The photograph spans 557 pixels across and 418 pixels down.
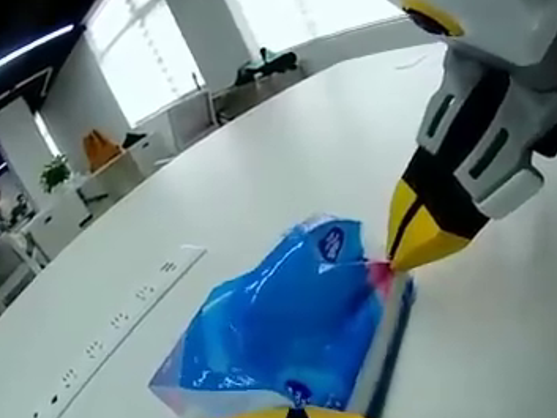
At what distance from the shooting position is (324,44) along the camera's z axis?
7.509ft

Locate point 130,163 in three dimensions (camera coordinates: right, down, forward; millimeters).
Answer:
(-1397, -459, 2926)

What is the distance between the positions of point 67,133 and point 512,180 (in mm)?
6533

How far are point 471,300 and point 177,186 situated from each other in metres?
0.618

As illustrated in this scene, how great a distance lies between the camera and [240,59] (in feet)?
8.988

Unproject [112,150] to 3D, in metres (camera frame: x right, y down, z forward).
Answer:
(-1.636, -0.614, 2.996)

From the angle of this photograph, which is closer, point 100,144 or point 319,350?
point 319,350

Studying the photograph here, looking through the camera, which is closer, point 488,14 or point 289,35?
point 488,14

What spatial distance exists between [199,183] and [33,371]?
0.431 meters

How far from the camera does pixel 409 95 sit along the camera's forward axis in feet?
1.965

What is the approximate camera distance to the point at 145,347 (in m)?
0.258

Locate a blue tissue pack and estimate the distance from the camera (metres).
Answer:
[273, 325], 0.131 metres

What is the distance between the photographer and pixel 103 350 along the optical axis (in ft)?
0.922

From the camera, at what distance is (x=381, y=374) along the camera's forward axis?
155 millimetres

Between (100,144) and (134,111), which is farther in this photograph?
(134,111)

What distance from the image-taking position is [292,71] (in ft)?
7.735

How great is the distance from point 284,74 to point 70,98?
424.7 centimetres

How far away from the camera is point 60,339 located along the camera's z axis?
342 mm
